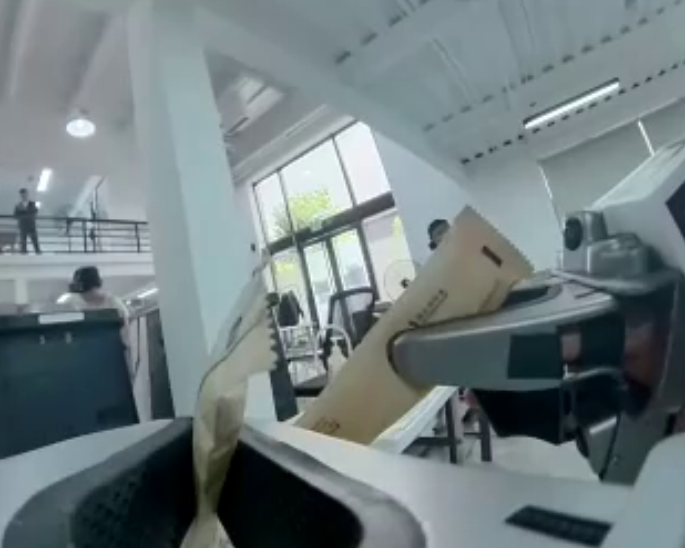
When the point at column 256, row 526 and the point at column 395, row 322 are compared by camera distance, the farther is the point at column 395, row 322.
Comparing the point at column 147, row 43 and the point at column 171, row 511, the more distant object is the point at column 147, row 43.
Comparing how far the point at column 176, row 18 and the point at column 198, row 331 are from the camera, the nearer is the point at column 198, row 331.
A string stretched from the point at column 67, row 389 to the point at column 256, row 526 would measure 37.3 inches.
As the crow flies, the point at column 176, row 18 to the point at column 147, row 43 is 7.6 inches.
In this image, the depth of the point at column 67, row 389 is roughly 26.6 inches.
